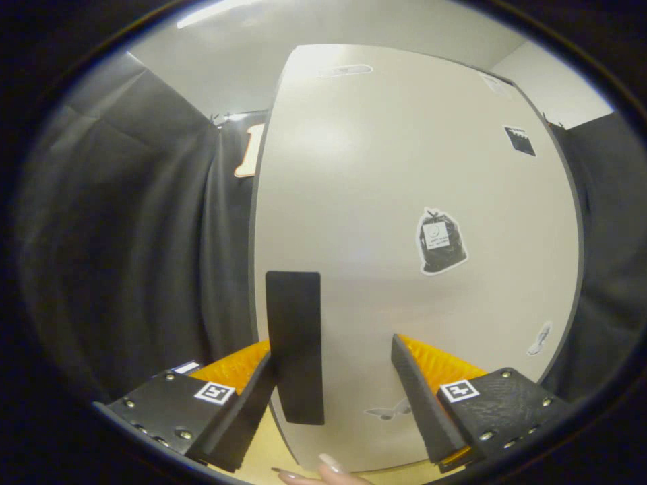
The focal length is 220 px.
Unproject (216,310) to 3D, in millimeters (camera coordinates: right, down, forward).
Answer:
(-424, 298, 754)

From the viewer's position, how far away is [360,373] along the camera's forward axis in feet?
0.448

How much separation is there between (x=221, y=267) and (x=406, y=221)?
0.779 metres

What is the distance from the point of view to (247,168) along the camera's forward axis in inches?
31.88

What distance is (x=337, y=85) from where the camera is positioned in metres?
0.170

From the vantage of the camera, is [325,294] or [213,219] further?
[213,219]

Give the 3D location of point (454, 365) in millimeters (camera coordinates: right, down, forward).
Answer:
(66, 73, 82)

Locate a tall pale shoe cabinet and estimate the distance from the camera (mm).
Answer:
(391, 188), 152 mm

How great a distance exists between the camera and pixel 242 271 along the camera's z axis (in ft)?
2.488

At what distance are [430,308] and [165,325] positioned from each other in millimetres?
879

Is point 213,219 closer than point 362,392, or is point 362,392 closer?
point 362,392

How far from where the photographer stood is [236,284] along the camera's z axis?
0.755 metres

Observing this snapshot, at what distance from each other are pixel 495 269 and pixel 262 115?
1.103 m

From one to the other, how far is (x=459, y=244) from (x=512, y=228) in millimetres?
63

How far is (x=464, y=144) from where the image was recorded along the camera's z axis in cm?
15.1

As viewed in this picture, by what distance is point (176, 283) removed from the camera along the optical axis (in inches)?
27.52

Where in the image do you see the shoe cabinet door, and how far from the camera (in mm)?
(418,222), 148 mm

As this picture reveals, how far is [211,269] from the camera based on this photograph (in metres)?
0.778
